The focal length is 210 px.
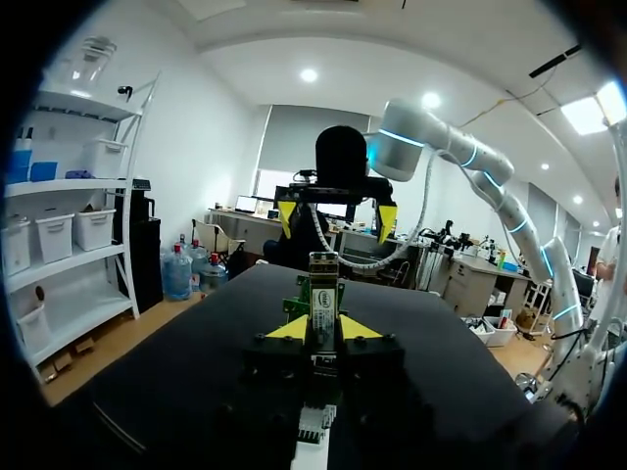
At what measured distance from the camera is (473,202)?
268.6cm

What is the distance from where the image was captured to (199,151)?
2012mm

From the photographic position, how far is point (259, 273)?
0.64 metres

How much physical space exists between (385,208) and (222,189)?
3044mm

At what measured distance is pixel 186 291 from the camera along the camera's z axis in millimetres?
1506

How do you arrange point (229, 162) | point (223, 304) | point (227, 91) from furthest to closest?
point (229, 162), point (227, 91), point (223, 304)

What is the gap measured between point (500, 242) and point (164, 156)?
469.2 cm

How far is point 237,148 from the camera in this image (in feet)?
9.29

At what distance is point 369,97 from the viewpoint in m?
2.23

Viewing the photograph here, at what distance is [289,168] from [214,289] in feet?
7.39

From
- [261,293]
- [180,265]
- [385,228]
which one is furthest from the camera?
[180,265]

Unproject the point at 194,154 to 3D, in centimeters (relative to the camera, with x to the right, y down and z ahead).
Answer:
(-152.5, -101.2, 194.7)

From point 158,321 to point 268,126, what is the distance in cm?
317.3

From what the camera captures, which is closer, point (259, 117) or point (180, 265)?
point (180, 265)

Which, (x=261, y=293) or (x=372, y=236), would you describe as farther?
(x=372, y=236)

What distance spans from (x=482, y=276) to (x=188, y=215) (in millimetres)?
3305

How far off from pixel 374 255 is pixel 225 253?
1965 millimetres

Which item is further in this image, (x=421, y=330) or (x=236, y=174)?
(x=236, y=174)

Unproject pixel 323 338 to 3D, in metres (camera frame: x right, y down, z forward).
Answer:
(0.000, 0.056, 0.107)

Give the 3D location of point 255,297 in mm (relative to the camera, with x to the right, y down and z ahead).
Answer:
(-168, 143, 478)

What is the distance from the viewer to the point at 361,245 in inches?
114.80

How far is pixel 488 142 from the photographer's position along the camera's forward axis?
219.9 cm

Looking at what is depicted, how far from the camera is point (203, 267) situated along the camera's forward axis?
145.4 cm
